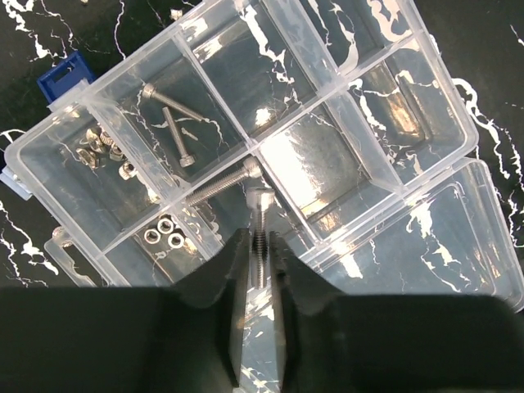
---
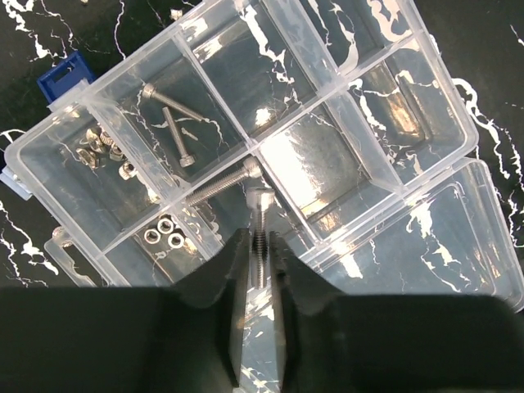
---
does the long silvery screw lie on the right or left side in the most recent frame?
left

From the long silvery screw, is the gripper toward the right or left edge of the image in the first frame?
right

